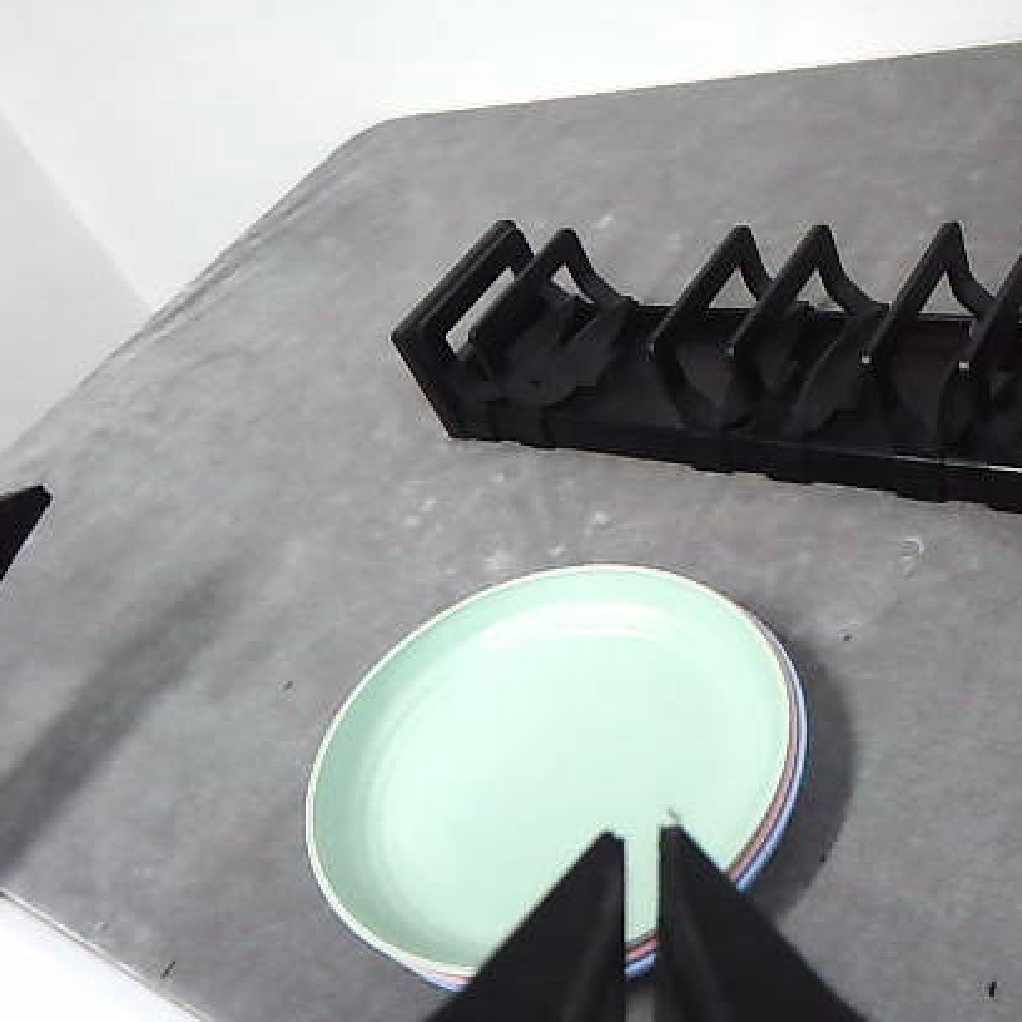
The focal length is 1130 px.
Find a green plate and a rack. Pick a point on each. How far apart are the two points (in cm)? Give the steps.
Green plate: at (544, 750), depth ≈ 49.0 cm
Rack: at (805, 366), depth ≈ 59.0 cm
Gap across the image ≈ 22.7 cm
Depth gap = 59.0 - 49.0 = 10.0 cm
Straight-line distance = √(gap across the image² + depth gap²) = √(22.7² + 10.0²) = 24.8 cm
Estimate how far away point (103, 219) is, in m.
1.61
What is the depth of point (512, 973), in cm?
9.0
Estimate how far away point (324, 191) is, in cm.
108.2
